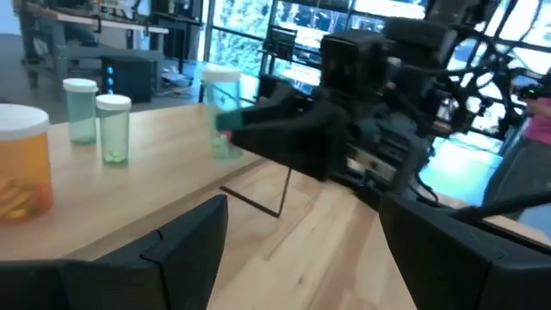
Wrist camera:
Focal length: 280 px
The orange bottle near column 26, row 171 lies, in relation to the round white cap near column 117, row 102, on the left side of it in the image.
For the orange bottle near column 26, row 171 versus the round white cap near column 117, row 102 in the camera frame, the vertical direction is down.
